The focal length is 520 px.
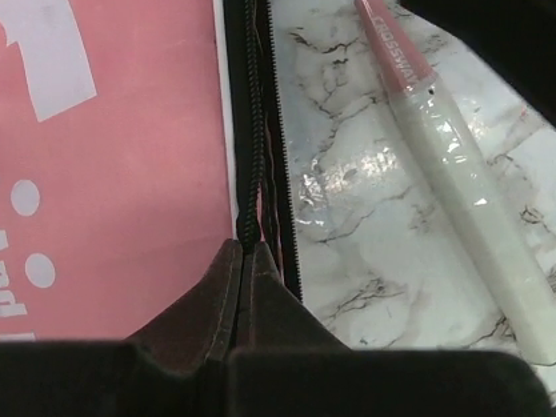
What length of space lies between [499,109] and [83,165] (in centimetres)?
19.6

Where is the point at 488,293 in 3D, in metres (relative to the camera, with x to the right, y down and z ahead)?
(0.113, 0.046, 0.284)

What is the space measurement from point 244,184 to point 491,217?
16.6cm

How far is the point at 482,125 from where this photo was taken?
10.11 inches

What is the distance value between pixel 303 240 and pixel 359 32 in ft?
0.329

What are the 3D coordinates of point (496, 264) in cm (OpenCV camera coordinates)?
(11.5, 2.9, 27.8)

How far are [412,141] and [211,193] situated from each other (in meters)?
0.124

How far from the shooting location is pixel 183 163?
17.0cm

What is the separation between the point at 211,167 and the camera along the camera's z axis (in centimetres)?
16.7

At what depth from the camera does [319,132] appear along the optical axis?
242mm

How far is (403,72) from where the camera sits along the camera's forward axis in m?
0.241

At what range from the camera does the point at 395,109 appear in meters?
0.246

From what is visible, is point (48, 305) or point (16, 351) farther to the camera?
point (48, 305)

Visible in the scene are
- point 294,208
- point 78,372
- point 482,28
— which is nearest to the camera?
point 78,372

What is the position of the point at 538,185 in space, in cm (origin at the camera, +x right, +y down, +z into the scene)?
(13.5, -1.2, 27.2)

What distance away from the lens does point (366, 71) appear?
23.8cm

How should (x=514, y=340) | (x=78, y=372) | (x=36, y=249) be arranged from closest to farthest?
(x=78, y=372) < (x=36, y=249) < (x=514, y=340)

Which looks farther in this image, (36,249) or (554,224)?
(554,224)

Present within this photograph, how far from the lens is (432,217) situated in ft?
0.870

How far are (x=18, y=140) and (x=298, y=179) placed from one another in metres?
0.120

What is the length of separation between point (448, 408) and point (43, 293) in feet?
0.624

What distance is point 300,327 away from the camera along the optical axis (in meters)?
0.087

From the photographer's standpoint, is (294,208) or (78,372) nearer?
(78,372)
